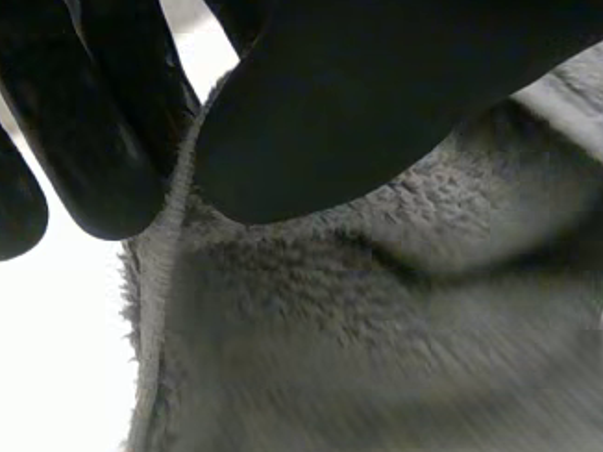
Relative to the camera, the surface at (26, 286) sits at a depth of 43.7 cm.
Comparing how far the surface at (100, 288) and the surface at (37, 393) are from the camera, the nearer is the surface at (37, 393).
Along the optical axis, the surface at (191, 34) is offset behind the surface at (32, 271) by 36.2 cm.
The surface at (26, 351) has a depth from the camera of 38.1 cm.
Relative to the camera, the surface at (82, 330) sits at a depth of 38.3 cm.
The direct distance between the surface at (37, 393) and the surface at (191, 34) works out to 55.1 cm.
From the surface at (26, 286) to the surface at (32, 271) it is 1.6 cm.
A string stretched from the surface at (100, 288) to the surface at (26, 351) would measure 5.6 cm.
